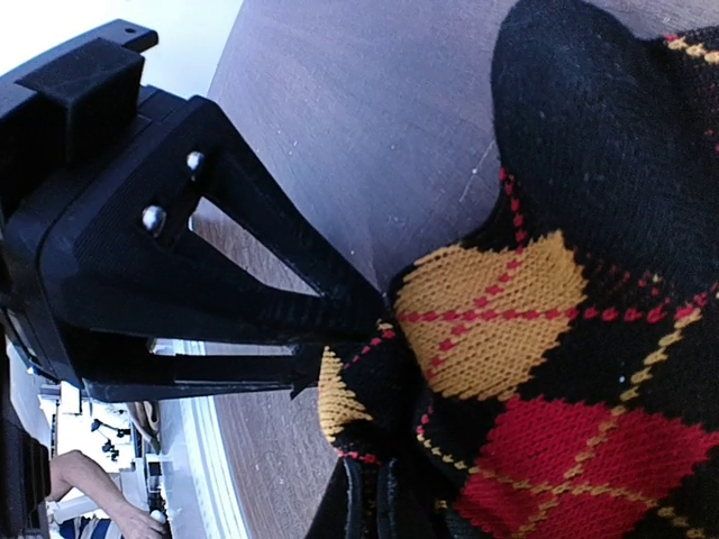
| distance camera to the spot at (409, 193) | 4.1 in |
| more distant: the spot at (291, 362) or the spot at (564, 279) | the spot at (291, 362) |
| the spot at (291, 362) / the spot at (312, 414) distance | 1.5 in |
| depth order the spot at (404, 254) vs the spot at (327, 219) - farther | the spot at (327, 219) |
| the spot at (312, 414) camera range | 5.4 in |
| distance camera to the spot at (384, 270) | 4.3 in |
